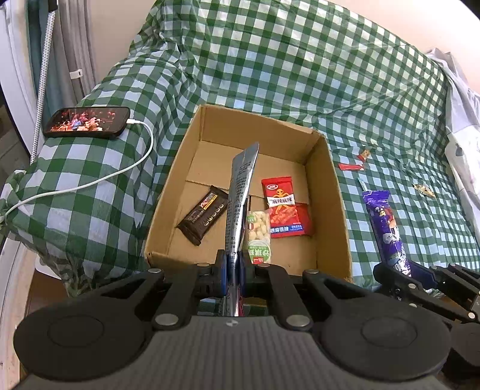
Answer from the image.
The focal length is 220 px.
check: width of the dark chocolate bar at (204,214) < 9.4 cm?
Yes.
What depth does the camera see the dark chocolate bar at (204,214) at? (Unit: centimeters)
38.0 cm.
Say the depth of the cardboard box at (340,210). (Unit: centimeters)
33.4 cm.
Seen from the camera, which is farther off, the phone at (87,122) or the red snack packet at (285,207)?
The red snack packet.
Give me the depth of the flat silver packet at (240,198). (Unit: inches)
5.9 in.
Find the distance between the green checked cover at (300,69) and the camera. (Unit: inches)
23.9 in.
